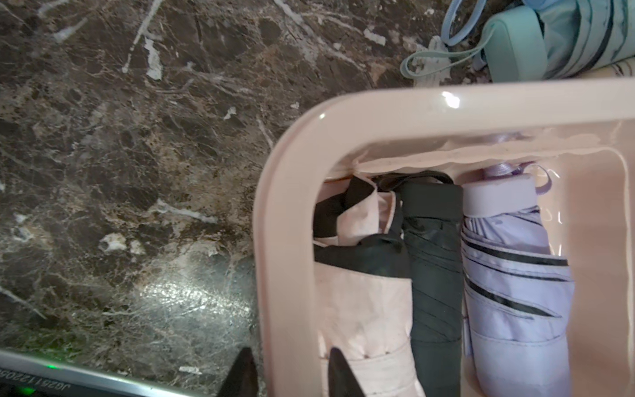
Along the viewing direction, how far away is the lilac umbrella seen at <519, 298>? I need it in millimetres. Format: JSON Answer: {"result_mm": 183}
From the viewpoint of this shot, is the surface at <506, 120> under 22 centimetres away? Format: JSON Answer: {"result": true}
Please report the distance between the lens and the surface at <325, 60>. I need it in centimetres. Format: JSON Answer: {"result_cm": 22.0}
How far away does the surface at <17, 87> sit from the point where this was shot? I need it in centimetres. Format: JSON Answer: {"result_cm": 16.8}
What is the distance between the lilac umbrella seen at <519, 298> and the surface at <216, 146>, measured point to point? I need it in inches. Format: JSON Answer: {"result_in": 8.1}
